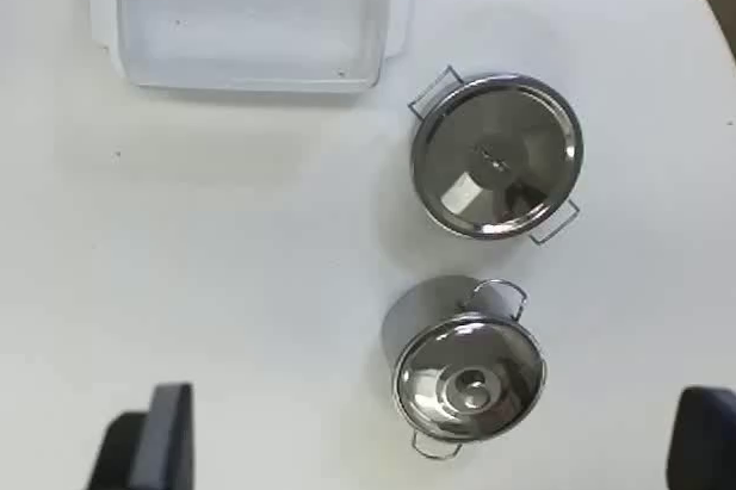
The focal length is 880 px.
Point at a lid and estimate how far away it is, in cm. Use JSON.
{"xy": [499, 135], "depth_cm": 50.7}
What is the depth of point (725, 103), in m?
0.53
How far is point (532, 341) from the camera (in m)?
0.54
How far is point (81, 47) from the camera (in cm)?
52.9
